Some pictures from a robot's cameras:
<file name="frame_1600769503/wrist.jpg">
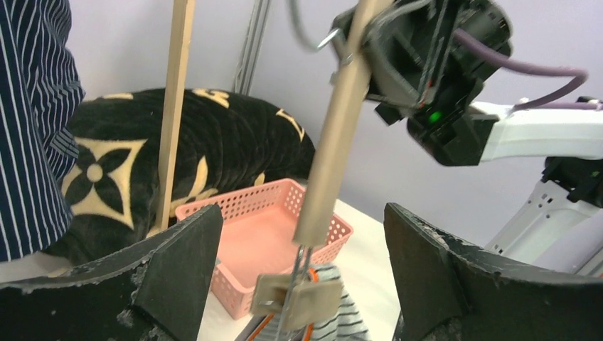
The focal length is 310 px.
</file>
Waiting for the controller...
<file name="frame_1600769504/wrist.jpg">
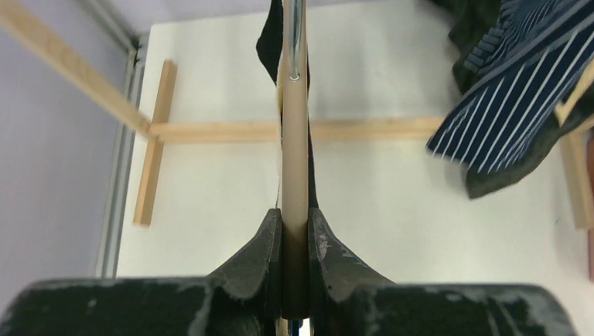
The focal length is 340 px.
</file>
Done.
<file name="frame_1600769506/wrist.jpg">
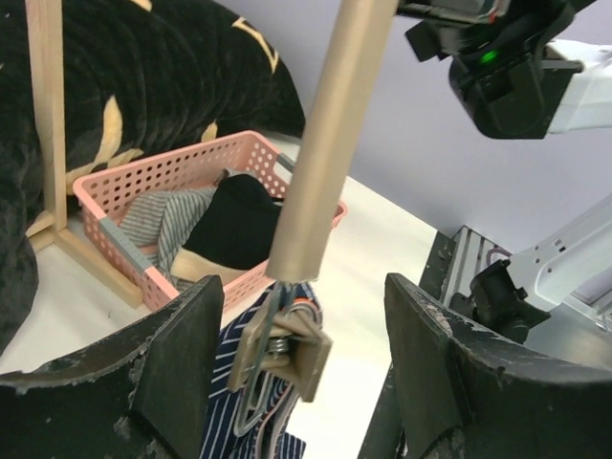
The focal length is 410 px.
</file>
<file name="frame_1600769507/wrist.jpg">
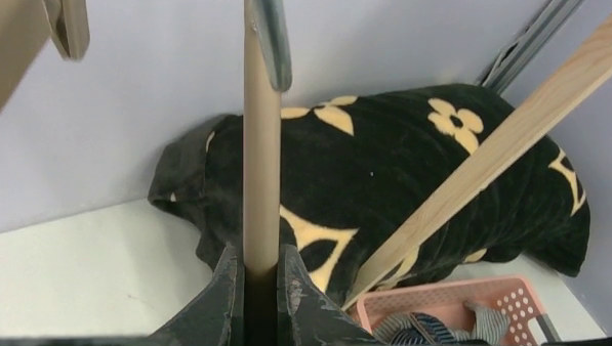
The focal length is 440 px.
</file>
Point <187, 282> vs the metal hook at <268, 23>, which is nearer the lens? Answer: the metal hook at <268, 23>
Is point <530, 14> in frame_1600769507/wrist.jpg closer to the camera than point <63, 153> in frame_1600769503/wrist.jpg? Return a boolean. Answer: false
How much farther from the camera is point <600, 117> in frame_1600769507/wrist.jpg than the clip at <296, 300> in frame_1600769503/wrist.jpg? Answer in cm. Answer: 63.0 centimeters
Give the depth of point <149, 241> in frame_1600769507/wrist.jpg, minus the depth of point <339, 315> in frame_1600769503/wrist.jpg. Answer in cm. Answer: 44.6 centimeters
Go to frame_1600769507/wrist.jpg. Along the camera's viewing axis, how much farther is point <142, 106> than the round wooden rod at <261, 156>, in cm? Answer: approximately 41.5 centimeters
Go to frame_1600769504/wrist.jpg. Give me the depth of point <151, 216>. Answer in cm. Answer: approximately 48.9 centimeters
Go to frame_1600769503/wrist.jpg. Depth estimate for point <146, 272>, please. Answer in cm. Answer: approximately 7.8 centimeters
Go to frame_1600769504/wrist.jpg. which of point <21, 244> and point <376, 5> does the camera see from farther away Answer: point <376, 5>
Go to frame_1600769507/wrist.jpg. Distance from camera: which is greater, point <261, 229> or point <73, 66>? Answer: point <73, 66>
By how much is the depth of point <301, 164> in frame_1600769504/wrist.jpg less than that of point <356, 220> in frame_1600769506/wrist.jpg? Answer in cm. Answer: 59.4 centimeters
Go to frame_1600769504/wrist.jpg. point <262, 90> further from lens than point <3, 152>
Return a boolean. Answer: true
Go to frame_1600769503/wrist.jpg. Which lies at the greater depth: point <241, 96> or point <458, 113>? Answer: point <241, 96>
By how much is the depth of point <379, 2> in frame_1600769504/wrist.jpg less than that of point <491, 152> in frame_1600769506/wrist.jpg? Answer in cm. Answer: 17.1 centimeters
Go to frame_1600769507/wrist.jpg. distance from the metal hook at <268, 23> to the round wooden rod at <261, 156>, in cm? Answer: approximately 3.3 centimeters
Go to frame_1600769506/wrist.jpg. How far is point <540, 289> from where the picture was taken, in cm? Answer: approximately 46.7 centimeters
